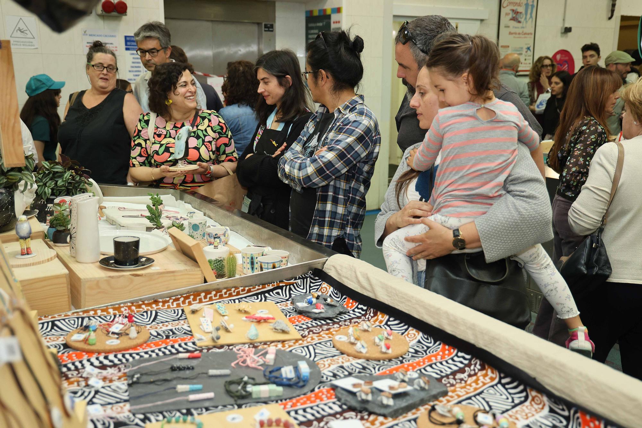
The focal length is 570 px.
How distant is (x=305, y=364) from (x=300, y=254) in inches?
31.6

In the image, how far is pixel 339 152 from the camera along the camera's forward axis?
2.38 metres

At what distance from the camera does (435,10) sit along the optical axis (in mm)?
7766

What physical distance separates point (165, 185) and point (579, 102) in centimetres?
247

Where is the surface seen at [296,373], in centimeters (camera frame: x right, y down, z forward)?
(-5, 35, 123)

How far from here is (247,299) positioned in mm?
1713

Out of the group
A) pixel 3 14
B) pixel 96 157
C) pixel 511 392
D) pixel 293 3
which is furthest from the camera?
pixel 293 3

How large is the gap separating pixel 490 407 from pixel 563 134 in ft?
8.88

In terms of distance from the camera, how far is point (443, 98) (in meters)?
1.89

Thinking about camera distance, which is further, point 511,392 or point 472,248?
point 472,248

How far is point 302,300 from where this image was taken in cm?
168

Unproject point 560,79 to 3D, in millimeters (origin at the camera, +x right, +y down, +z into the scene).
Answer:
(2717, -1525, 6445)

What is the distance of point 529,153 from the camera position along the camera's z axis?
1.90 m

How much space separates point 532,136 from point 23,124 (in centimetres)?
307

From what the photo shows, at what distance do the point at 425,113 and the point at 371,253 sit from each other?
11.0 ft

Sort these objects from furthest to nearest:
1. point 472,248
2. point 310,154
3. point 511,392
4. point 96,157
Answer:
point 96,157, point 310,154, point 472,248, point 511,392

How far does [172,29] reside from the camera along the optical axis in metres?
6.45

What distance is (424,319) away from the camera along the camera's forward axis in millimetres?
1486

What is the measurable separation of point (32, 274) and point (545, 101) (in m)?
7.29

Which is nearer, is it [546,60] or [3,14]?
[3,14]

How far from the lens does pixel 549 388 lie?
45.7 inches

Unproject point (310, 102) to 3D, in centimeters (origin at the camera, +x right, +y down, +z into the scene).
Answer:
(-6, -69, 350)
